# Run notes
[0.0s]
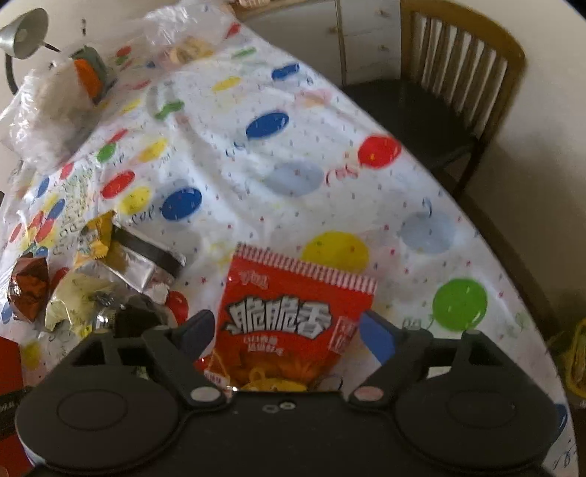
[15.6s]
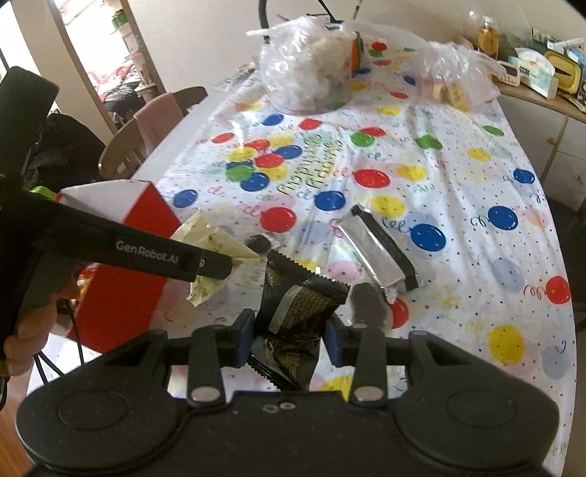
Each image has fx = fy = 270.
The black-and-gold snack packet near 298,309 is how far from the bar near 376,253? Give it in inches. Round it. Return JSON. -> {"estimate_in": 7}
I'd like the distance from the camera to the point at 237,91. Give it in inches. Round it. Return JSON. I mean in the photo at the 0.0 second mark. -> {"estimate_in": 14}
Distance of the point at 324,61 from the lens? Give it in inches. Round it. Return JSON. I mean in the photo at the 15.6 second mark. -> {"estimate_in": 17}
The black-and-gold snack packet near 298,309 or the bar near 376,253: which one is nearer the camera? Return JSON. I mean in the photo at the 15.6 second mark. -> {"estimate": "black-and-gold snack packet"}
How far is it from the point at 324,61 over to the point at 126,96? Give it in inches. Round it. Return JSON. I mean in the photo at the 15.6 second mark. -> {"estimate_in": 127}
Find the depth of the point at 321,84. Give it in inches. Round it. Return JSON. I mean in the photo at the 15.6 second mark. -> {"estimate_in": 19}
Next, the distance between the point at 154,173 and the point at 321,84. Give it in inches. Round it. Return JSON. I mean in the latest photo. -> {"estimate_in": 15}
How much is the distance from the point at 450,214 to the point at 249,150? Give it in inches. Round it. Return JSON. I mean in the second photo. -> {"estimate_in": 14}
